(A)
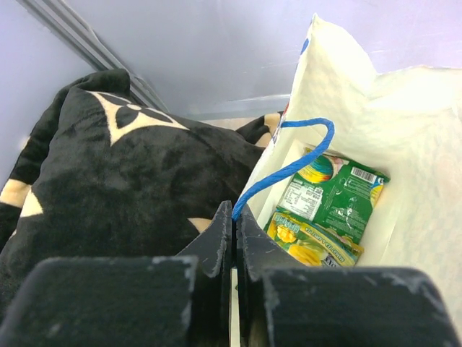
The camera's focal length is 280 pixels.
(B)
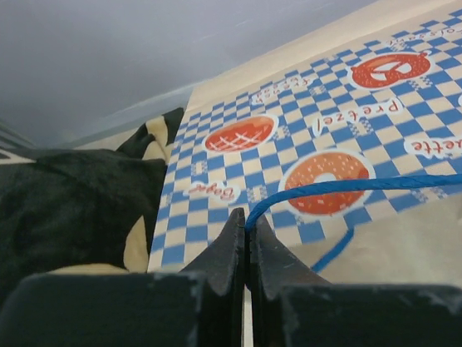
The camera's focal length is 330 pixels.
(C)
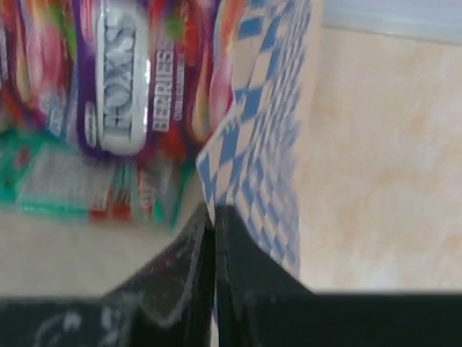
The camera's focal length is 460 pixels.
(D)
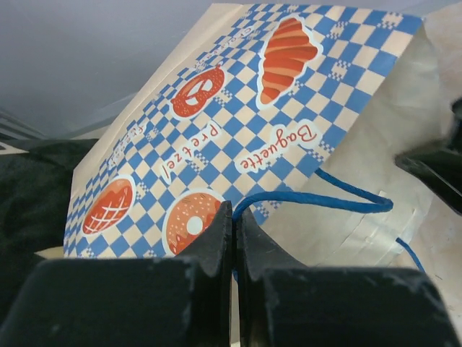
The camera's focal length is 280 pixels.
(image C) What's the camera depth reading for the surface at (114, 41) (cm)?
26.9 cm

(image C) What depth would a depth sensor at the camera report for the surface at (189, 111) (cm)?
29.6 cm

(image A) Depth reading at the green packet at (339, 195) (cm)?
42.6 cm

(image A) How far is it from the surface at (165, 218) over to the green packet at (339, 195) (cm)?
25.7 cm

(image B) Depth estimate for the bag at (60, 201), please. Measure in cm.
36.6 cm

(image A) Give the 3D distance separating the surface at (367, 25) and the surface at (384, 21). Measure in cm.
2.2 cm

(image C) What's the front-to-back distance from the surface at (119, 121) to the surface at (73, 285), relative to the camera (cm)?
9.1 cm

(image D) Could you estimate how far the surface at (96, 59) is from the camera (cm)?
44.6 cm

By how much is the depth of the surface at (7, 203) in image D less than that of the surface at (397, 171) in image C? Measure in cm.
7.2 cm

